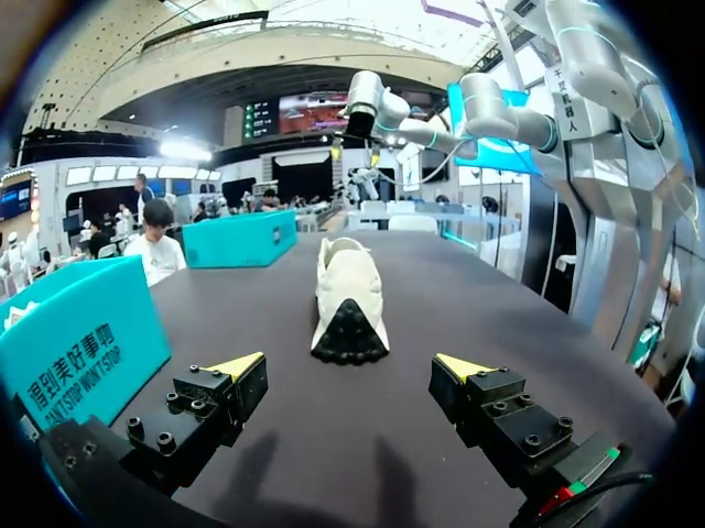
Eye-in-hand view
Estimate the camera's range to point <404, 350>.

I'd say 27 centimetres.

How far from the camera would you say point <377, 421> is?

Its depth is about 17 centimetres.

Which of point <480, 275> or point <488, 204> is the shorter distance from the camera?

Point <480, 275>, by the look of it.

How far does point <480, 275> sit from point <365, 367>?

Roughly 42 centimetres.

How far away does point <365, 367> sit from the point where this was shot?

It's about 24 centimetres away.

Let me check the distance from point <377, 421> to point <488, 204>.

Approximately 403 centimetres.

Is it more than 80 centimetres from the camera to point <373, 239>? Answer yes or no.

yes

